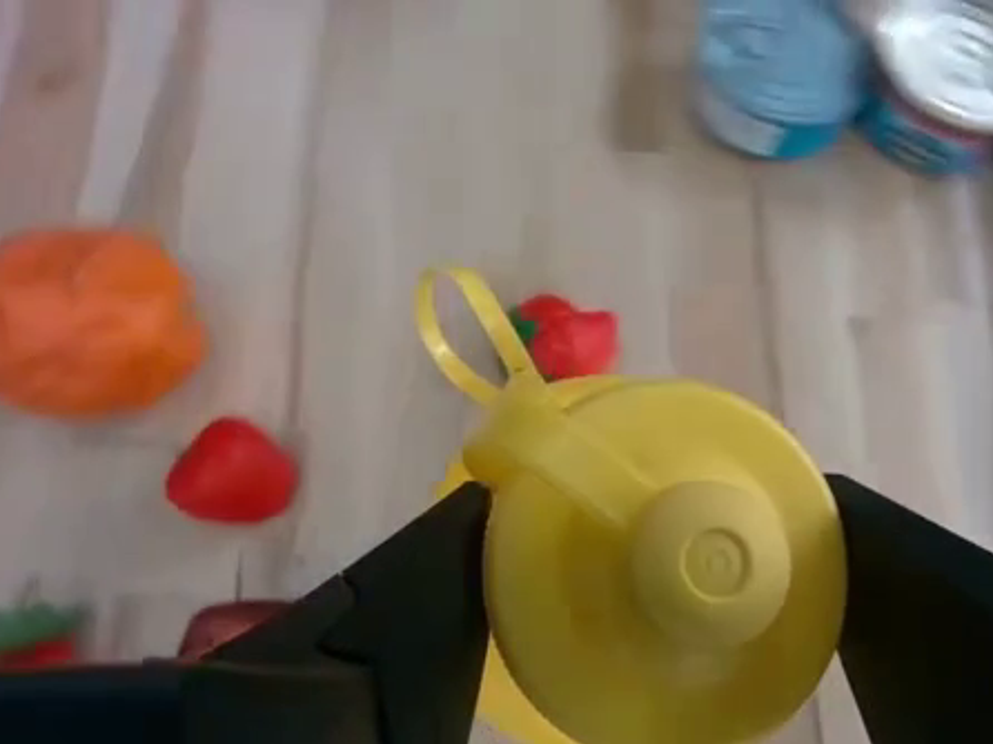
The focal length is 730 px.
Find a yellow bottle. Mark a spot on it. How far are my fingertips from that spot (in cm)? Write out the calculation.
Where the fingertips would meet: at (673, 520), depth: about 10.9 cm
Yellow bottle: at (662, 549), depth: about 7.6 cm
Forward = object depth - fingertip depth = 7.6 - 10.9 = -3.3 cm
Right of the fingertips: about -0.4 cm
Down from the fingertips: about -0.3 cm
Total distance = sqrt(forward^2 + right^2 + down^2) = sqrt((-3.3)^2 + (-0.4)^2 + (-0.3)^2) = 3.3 cm
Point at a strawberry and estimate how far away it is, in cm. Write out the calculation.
Position in the image: (232, 480)
Edge pixels: (190, 444), (275, 516)
Span in pixels = sqrt((275 - 190)^2 + (516 - 444)^2) = 111 px
Actual span: about 4.1 cm
Depth = focal length * actual span / span in pixels = 730 * 4.1 / 111 = 27.0 cm
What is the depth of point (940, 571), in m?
0.075
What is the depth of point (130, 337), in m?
0.253
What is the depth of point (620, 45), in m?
0.376
